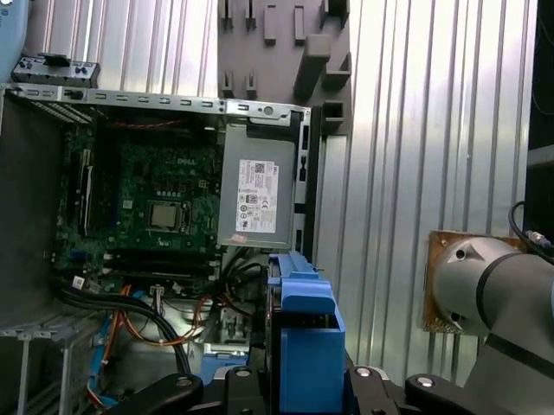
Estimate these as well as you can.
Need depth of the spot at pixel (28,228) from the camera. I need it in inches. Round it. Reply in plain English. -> The camera is 17 inches from the spot at pixel (28,228).
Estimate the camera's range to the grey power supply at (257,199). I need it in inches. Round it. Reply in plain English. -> It's roughly 15 inches from the lens.
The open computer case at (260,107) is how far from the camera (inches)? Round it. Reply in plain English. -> Roughly 14 inches.
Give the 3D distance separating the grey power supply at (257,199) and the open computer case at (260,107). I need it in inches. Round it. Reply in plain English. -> It comes to 4 inches.
